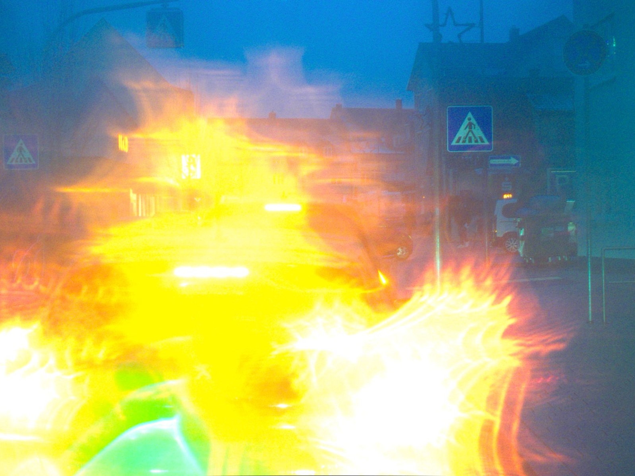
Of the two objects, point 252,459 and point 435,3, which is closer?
point 252,459

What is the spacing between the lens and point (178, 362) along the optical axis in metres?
4.31

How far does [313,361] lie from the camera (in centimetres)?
435

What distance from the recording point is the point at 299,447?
14.0ft

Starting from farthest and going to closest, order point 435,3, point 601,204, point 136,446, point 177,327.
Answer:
point 601,204 > point 435,3 > point 177,327 > point 136,446

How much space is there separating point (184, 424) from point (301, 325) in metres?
0.54

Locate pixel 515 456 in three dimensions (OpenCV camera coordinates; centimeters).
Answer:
(124, 136, 851)

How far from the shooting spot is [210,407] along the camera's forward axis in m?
4.24

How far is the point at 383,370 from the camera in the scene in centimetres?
444

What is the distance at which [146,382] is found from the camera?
14.1 feet

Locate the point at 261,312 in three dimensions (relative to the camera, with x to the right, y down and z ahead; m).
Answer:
(-0.19, 0.25, 4.61)

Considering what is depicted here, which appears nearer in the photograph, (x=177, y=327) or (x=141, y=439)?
(x=141, y=439)

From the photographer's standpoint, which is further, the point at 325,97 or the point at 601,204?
the point at 601,204

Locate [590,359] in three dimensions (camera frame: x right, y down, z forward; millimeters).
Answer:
(2644, 1170, 13161)

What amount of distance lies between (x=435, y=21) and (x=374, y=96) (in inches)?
61.3

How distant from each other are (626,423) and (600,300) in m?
11.8

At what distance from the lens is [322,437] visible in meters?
4.26

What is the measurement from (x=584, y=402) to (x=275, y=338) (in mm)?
6525

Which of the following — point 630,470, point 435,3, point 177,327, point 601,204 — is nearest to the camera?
point 177,327

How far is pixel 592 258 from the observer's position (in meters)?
29.1

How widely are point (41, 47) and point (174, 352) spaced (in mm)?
25023

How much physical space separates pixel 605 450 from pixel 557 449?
0.30 meters

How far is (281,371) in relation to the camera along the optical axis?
14.1ft
